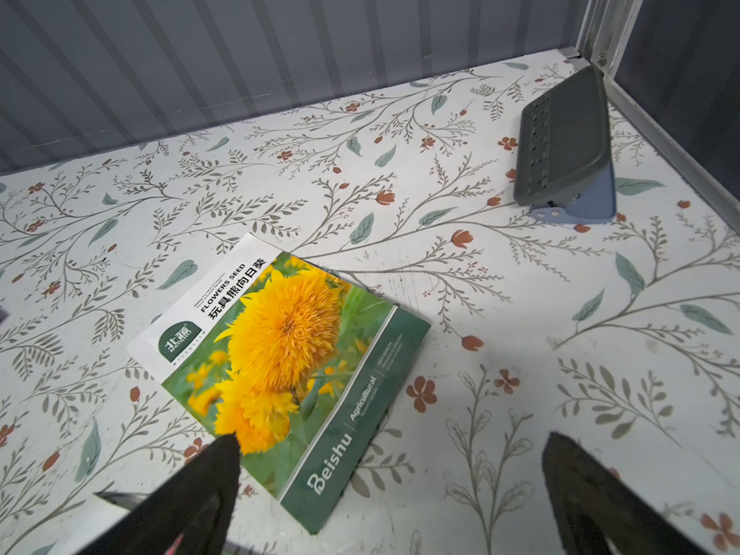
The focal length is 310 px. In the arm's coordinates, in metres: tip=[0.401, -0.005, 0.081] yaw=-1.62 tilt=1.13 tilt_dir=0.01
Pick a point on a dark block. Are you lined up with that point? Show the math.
Dark block: pixel (562, 141)
Spot straight below the gripper: (417, 484)
Offset right in the image ≈ 0.114 m
Offset up in the image ≈ 0.188 m
Image right, in the arm's axes = (cos(yaw), sin(yaw)) = (cos(-1.62), sin(-1.62)) = (-0.049, -0.999)
Image up, in the arm's axes = (-sin(yaw), cos(yaw)) = (0.999, -0.049)
Move = offset right * image right + offset up * image up = 0.114 * (-0.049, -0.999) + 0.188 * (0.999, -0.049) = (0.182, -0.123) m
New position = tip + move = (0.401, -0.005) + (0.182, -0.123) = (0.583, -0.128) m
Distance to move = sqrt(0.182^2 + (-0.123)^2) = 0.220 m
Lined up (within 0.02 m)? 0.220 >= 0.02, so no
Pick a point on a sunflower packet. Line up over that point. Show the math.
Sunflower packet: pixel (291, 369)
Spot straight below the gripper: (417, 484)
Offset right in the image ≈ -0.074 m
Offset up in the image ≈ 0.055 m
Image right, in the arm's axes = (cos(yaw), sin(yaw)) = (cos(-1.62), sin(-1.62)) = (-0.049, -0.999)
Image up, in the arm's axes = (-sin(yaw), cos(yaw)) = (0.999, -0.049)
Move = offset right * image right + offset up * image up = -0.074 * (-0.049, -0.999) + 0.055 * (0.999, -0.049) = (0.059, 0.071) m
New position = tip + move = (0.401, -0.005) + (0.059, 0.071) = (0.460, 0.066) m
Distance to move = sqrt(0.059^2 + 0.071^2) = 0.092 m
Lined up already (within 0.02 m)? 0.092 >= 0.02, so no
